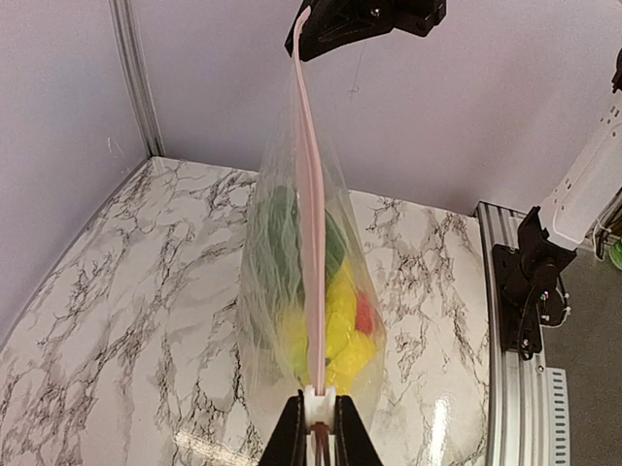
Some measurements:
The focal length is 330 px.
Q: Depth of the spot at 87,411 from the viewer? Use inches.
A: roughly 12.1 inches
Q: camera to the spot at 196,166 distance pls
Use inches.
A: roughly 25.1 inches
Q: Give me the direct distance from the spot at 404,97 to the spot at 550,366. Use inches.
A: roughly 18.8 inches
